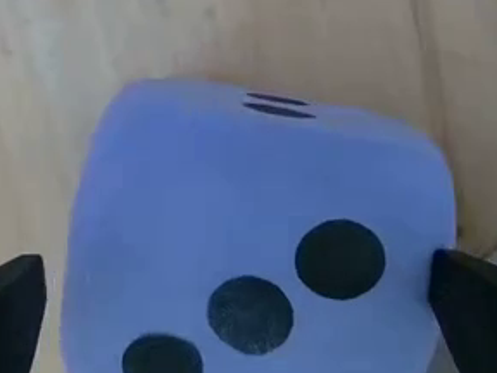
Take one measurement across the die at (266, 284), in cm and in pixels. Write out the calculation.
Real span: about 7.2 cm
Opposite edges: (70, 249), (432, 314)
Apparent span = sqrt((432 - 70)^2 + (314 - 249)^2) = 368 px
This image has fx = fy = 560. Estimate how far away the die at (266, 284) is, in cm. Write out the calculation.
Depth = focal length * real span / apparent span = 560 * 7.2 / 368 = 11.0 cm
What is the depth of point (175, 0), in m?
0.17
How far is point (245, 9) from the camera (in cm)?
17.3
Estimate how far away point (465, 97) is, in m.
0.17
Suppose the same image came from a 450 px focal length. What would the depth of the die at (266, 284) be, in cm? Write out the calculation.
Depth = focal length * real span / apparent span = 450 * 7.2 / 368 = 8.8 cm
